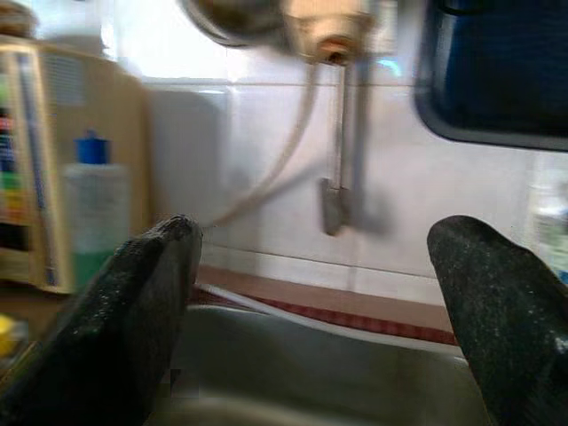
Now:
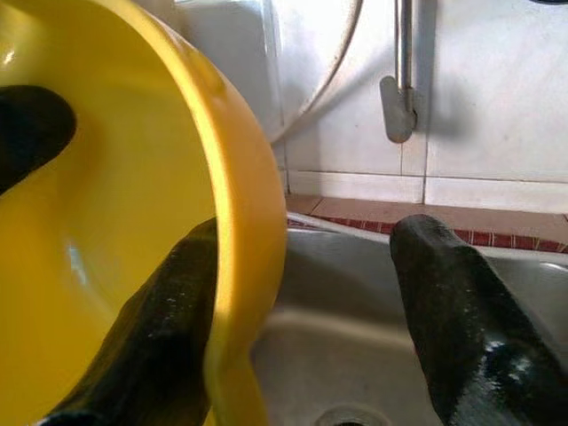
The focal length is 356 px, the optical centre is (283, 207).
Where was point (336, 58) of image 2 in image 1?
[284, 154]
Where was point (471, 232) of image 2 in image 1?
[391, 323]
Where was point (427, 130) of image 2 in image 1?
[356, 225]
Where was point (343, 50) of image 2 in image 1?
[290, 148]
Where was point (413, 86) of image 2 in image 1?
[346, 187]
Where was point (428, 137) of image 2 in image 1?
[357, 232]
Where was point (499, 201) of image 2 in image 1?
[415, 294]
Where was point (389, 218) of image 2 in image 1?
[319, 304]
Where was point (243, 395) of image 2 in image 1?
out of view
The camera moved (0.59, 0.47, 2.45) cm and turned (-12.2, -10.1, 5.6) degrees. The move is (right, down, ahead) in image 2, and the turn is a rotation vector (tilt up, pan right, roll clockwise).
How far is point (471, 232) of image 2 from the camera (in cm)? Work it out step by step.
Same point in image 1: (391, 323)
Lens distortion: small
Corrected for the turn = (391, 323) rotated by (12.2, 10.1, -5.6) degrees = (465, 234)
Parallax in x = 465 - 471 = -6 px, too small to triangulate
Depth ≈ 38.6 cm
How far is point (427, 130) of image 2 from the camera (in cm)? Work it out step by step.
Same point in image 1: (356, 225)
Lens distortion: small
Corrected for the turn = (356, 225) rotated by (12.2, 10.1, -5.6) degrees = (424, 136)
Parallax in y = 136 - 130 = 6 px, too small to triangulate
Depth ≈ 42.4 cm
